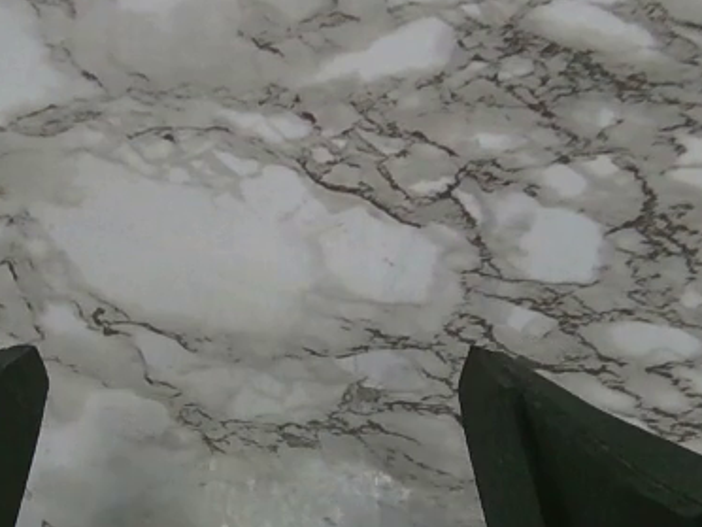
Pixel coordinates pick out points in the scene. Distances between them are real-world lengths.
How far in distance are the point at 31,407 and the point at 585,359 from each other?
125mm

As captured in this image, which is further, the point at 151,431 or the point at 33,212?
the point at 33,212

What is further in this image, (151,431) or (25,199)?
(25,199)

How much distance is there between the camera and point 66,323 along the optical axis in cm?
19.1

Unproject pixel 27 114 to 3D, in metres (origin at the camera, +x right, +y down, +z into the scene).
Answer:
(-0.098, -0.045, 0.216)

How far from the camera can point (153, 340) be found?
188 millimetres

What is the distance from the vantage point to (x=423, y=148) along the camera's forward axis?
8.02 inches

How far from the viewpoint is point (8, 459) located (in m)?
0.127

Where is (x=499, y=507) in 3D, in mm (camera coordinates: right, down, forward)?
(26, 44, 134)

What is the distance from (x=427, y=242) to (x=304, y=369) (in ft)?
0.149

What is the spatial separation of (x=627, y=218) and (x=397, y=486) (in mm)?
89

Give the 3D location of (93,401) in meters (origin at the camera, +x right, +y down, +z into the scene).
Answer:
(-0.066, 0.035, 0.183)

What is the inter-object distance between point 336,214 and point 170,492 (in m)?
0.082

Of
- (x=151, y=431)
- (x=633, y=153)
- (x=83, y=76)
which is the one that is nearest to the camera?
(x=151, y=431)

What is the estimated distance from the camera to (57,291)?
0.194 m

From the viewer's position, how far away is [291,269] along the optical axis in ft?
0.633

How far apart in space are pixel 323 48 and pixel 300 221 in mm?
56

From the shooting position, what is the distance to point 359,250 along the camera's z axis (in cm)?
19.4

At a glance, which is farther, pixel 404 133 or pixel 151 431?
pixel 404 133

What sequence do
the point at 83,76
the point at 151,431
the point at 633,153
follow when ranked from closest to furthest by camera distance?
the point at 151,431
the point at 633,153
the point at 83,76

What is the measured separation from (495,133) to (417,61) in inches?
1.24

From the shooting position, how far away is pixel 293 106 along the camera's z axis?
0.693 feet

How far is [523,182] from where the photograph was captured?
0.651 feet
